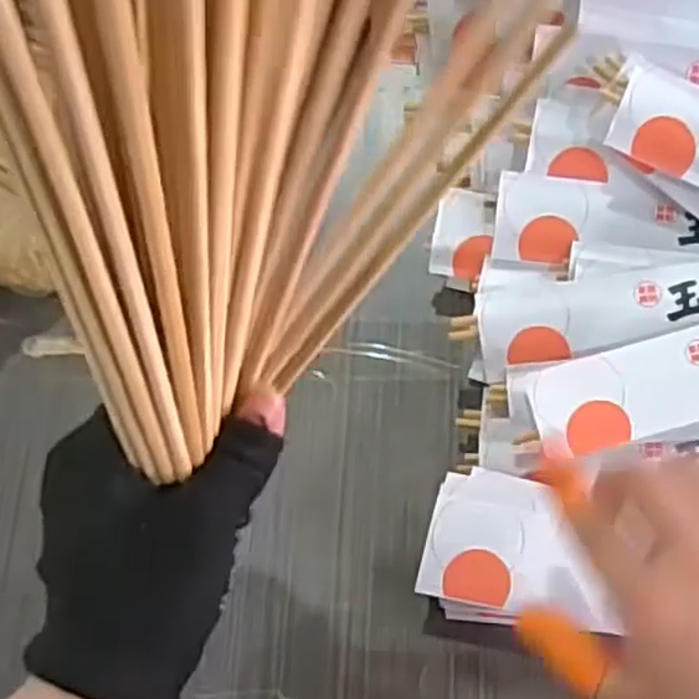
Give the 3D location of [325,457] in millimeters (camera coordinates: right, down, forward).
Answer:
(-8, 56, 421)

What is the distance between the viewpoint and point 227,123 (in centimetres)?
28.9

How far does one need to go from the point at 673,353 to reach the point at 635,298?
0.033 m

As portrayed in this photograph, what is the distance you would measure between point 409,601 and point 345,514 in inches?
2.09

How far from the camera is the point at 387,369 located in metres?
0.433

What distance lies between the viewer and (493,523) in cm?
37.3

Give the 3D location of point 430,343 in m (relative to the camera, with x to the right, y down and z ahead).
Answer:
(0.046, -0.002, 0.439)

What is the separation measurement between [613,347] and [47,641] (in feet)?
0.865

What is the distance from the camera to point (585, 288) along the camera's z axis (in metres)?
0.389

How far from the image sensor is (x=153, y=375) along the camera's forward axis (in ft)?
0.921

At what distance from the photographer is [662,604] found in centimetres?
25.7

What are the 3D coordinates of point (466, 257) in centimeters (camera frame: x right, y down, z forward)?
(6.3, -4.6, 42.4)

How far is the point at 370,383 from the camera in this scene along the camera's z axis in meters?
0.430

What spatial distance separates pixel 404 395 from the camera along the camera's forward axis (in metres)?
0.427

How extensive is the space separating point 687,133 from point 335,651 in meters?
0.297

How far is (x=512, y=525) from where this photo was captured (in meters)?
0.371
